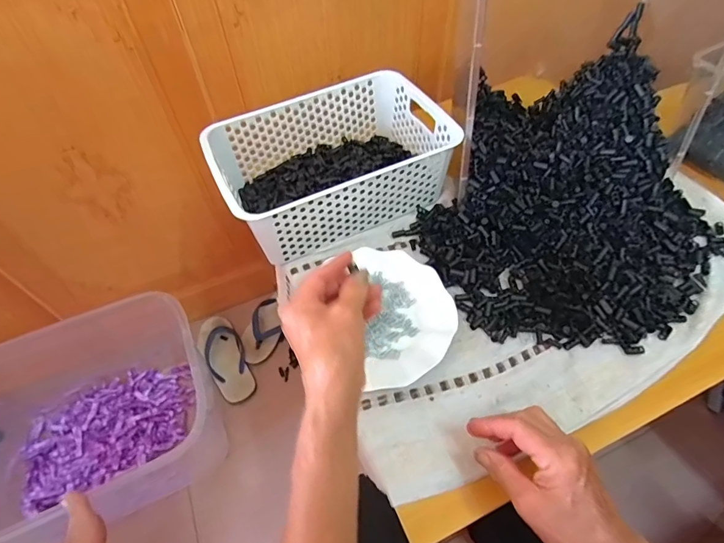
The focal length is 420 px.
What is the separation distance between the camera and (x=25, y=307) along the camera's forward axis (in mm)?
904

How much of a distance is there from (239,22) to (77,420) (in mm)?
859

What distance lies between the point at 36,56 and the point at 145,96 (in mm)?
133

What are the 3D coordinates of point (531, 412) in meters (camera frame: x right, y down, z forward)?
(0.155, 0.128, 0.382)

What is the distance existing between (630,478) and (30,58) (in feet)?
4.041

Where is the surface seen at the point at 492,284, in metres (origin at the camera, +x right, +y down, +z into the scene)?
(0.162, 0.016, 0.519)

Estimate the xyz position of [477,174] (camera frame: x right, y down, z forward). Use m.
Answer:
(0.150, -0.126, 0.541)

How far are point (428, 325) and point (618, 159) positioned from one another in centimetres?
33.7

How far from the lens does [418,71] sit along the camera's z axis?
791 millimetres

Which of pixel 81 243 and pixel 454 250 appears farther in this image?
pixel 81 243

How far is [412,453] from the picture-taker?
417 millimetres

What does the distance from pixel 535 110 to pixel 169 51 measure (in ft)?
1.789

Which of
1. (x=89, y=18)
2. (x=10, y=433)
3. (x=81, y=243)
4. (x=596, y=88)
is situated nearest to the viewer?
(x=89, y=18)

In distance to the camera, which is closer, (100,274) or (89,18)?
(89,18)

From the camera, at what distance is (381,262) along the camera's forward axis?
0.540 m

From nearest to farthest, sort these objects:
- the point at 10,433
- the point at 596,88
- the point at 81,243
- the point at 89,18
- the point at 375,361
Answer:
the point at 375,361
the point at 89,18
the point at 596,88
the point at 81,243
the point at 10,433

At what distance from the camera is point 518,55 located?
26.46 inches

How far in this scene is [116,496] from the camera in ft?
2.629

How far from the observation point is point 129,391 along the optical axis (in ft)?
3.069

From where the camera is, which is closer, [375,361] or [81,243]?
[375,361]

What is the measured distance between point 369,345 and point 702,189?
0.540m

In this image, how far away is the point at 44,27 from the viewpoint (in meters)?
0.513

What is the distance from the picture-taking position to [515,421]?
0.360 m
